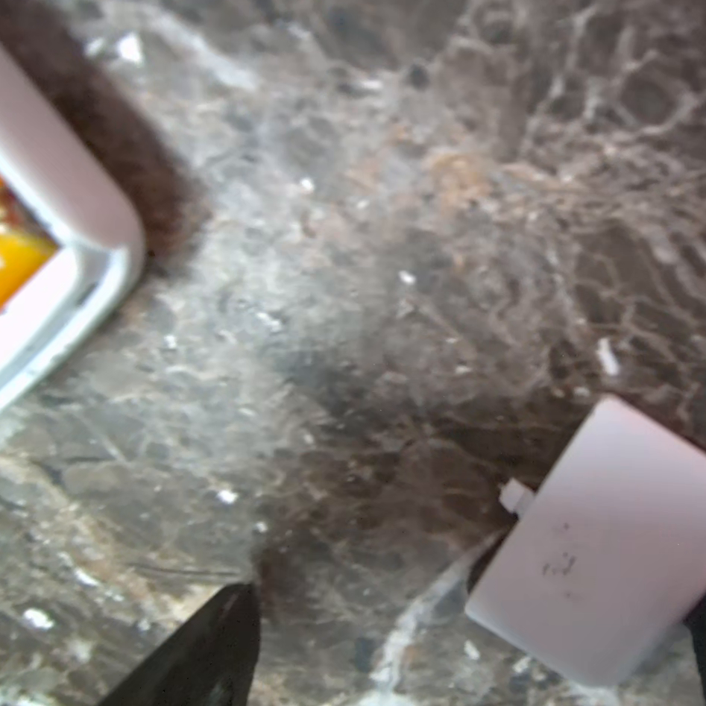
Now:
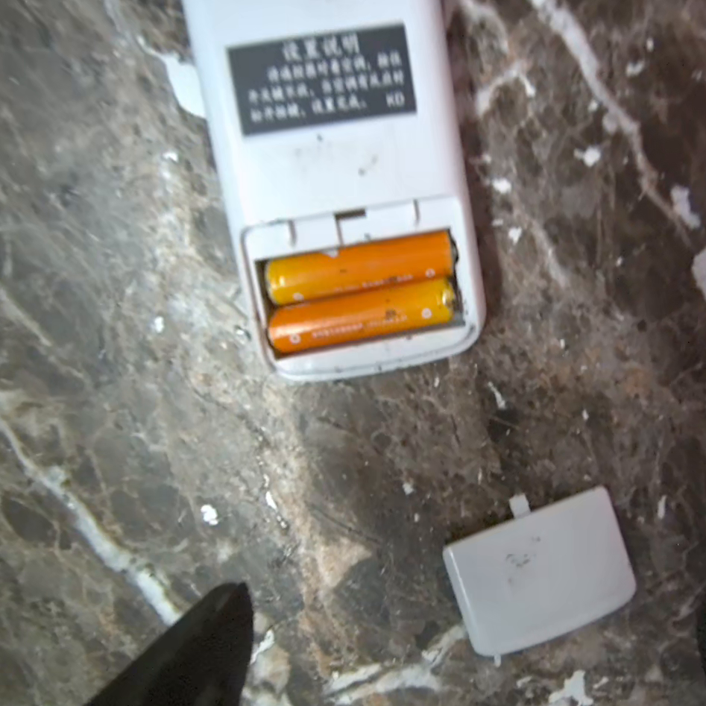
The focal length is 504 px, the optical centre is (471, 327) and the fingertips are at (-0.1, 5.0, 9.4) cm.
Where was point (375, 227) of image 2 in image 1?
out of view
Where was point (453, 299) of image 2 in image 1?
[10, 215]
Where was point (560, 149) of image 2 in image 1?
out of view
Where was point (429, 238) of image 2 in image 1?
out of view
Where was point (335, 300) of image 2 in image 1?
out of view
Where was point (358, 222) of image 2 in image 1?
out of view
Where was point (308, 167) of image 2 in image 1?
out of view
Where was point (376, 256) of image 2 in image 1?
out of view
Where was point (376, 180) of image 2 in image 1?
out of view
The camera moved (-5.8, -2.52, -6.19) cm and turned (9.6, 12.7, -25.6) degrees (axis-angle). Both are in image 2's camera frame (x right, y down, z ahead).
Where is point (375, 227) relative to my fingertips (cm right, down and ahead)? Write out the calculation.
Match in image 1: out of view, so can't triangulate
Depth ≈ 11.4 cm
Right of the camera ≈ -2.2 cm
Down from the camera ≈ -2.1 cm
Offset = (right, down, depth) - fingertips = (-2.2, -2.1, 11.4) - (-0.1, 5.0, 9.4) = (-2.1, -7.1, 2.0) cm
Between the fingers? no
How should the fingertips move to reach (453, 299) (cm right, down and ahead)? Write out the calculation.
Match in image 1: (10, 215)
Lens distortion: small
Without the rotation = (10, 215) rotated by (-9.6, -12.7, 25.6) degrees = (-100, 34)
Shift in x = -100 - 453 = -553 px
Pixels from centre = -100 - 471 = -571 px
Depth = (focal length * move right - pixels from centre * move ahead) / shift = (504 * (-5.8) - (-571) * (-6.19)) / (-553) = (-2923.2 - 3534.49) / (-553) = -6457.69 / (-553) = 11.7 cm
Right of the camera = (x - centre x) * depth / focal length = (453 - 471) * 11.7 / 504 = -0.4 cm
Down from the camera = (y - centre y) * depth / focal length = (299 - 327) * 11.7 / 504 = -0.6 cm
Offset = (right, down, depth) - fingertips = (-0.4, -0.6, 11.7) - (-0.1, 5.0, 9.4) = (-0.3, -5.6, 2.3) cm
Between the fingers? no
